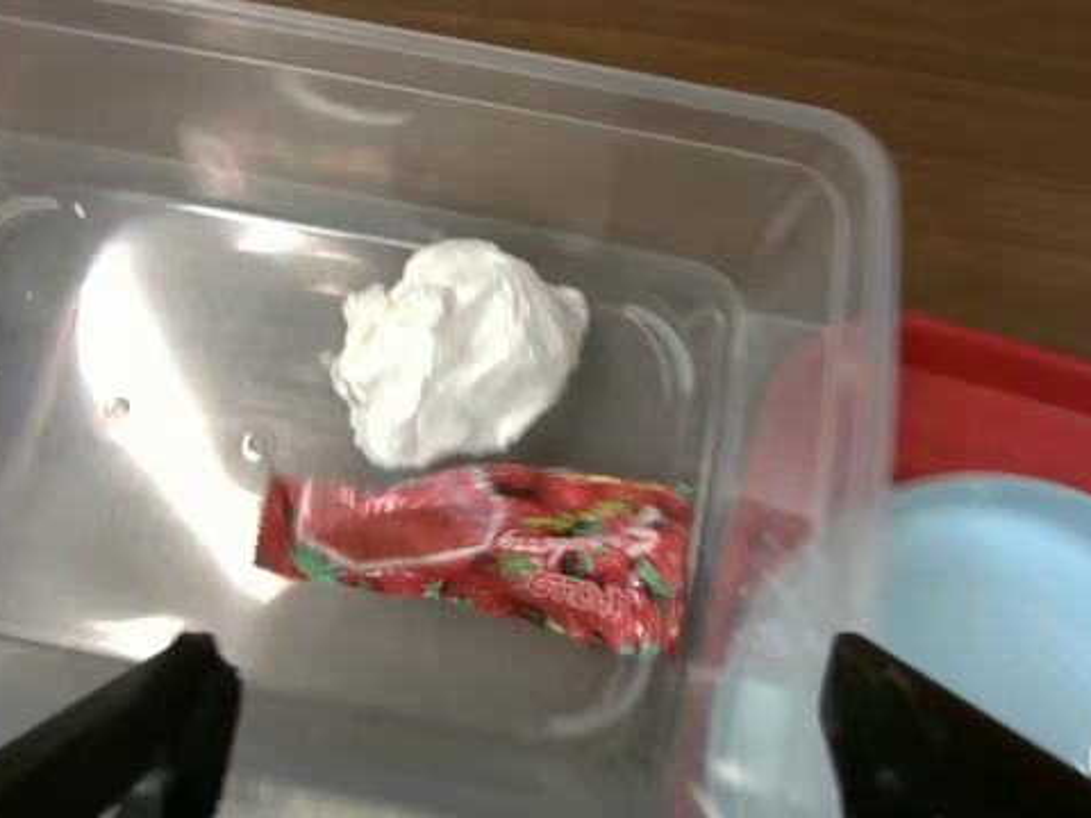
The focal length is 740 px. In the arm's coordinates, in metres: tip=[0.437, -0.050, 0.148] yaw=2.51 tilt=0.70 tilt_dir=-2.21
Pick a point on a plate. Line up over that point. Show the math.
Plate: at (1053, 610)
Where the gripper would land: (527, 627)
Gap right in the image ~ 0.175 m
Gap up in the image ~ 0.006 m
Image right, in the arm's axes = (cos(yaw), sin(yaw)) = (cos(2.51), sin(2.51)) = (-0.807, 0.590)
Image up, in the arm's axes = (-sin(yaw), cos(yaw)) = (-0.590, -0.807)
Move = gap right * image right + gap up * image up = 0.175 * (-0.807, 0.590) + 0.006 * (-0.590, -0.807) = (-0.145, 0.098) m
Goal = tip + move = (0.437, -0.050) + (-0.145, 0.098) = (0.292, 0.048) m
Distance to move = sqrt((-0.145)**2 + 0.098**2) = 0.175 m
Lined up before the move (within 0.02 m)? 0.175 >= 0.02, so no
